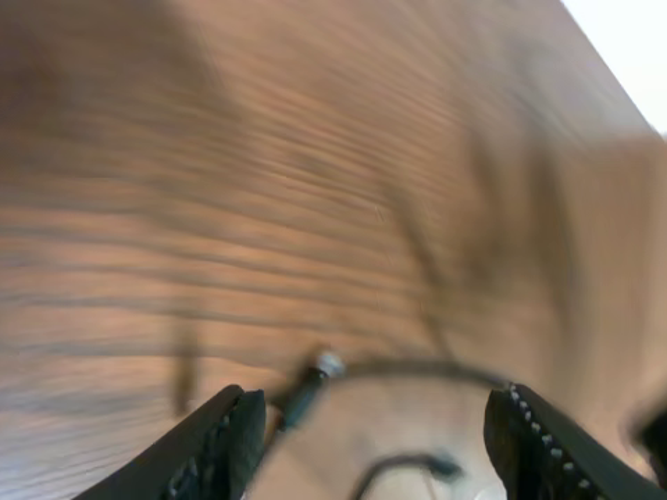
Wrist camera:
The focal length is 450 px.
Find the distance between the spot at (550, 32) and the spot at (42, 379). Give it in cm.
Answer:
about 54.8 cm
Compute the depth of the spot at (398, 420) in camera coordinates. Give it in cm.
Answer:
about 29.1 cm
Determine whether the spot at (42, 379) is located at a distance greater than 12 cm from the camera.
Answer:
yes
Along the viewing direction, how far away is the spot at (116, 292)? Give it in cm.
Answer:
about 16.9 cm
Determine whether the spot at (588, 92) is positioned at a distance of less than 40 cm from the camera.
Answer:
no
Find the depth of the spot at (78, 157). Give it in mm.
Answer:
about 160 mm
